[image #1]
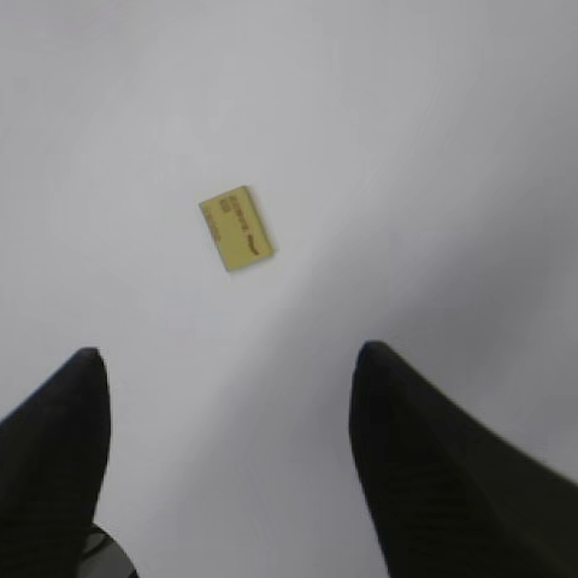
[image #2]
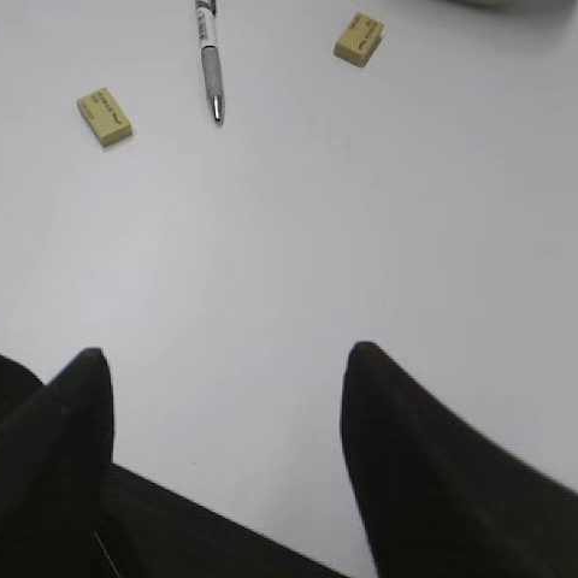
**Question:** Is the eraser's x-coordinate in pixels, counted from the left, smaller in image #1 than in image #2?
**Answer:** no

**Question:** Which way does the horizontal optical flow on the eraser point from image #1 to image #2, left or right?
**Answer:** left

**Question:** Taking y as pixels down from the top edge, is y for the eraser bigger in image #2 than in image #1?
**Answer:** no

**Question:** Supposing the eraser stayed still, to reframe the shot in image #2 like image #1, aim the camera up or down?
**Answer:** up

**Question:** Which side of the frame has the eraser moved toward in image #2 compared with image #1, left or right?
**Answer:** left

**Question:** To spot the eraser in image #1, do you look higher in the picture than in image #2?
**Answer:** no

